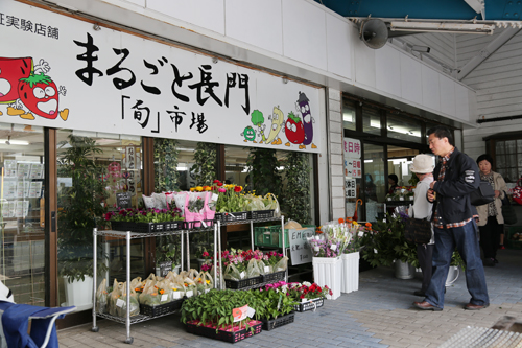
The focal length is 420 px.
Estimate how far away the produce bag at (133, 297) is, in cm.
428.1
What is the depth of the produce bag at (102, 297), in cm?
445.3
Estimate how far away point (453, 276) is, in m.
6.19
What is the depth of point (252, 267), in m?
5.20
